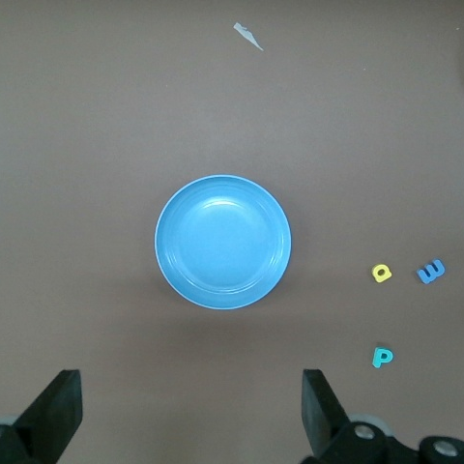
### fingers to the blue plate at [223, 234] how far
40.4 centimeters

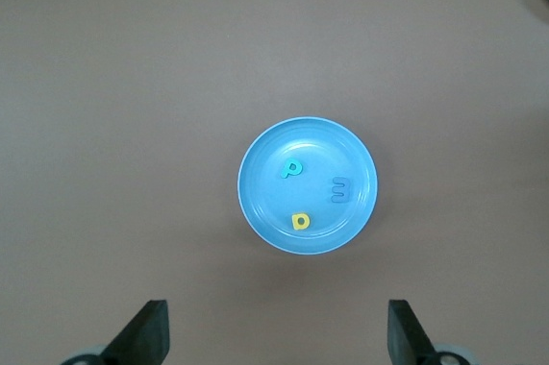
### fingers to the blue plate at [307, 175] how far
38.6 centimeters

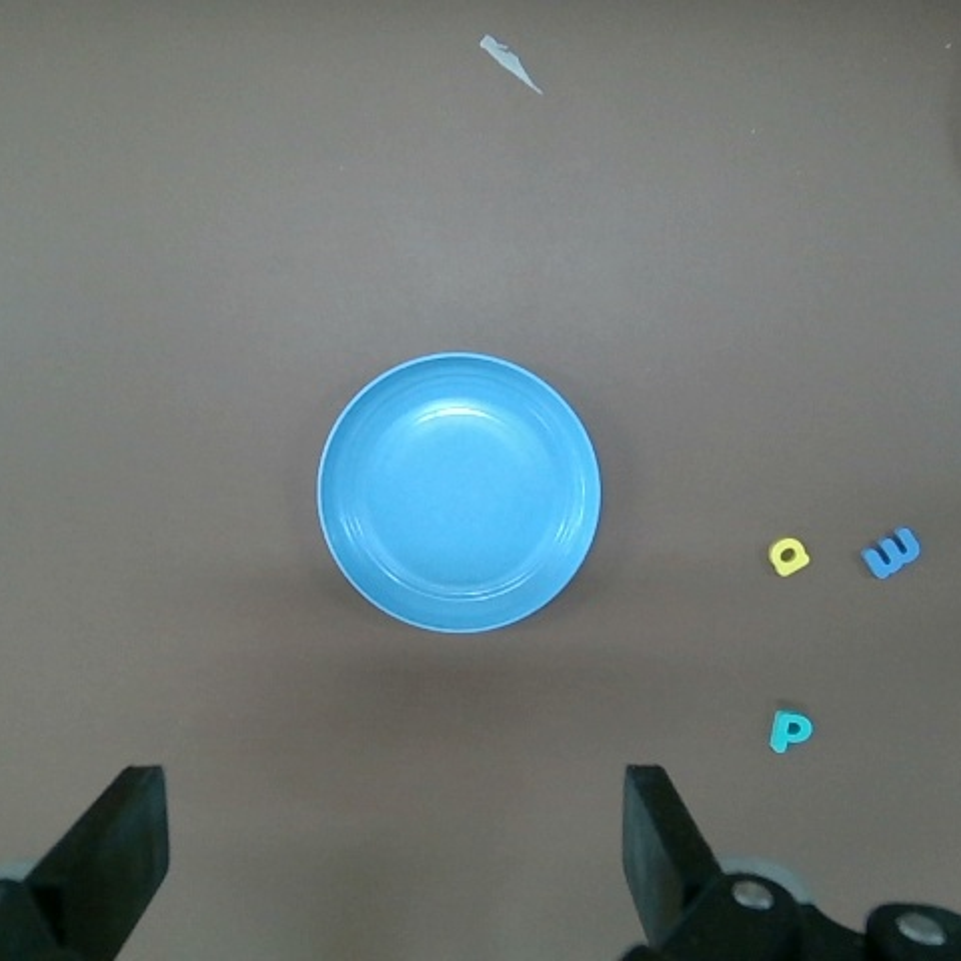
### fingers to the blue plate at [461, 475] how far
40.3 centimeters

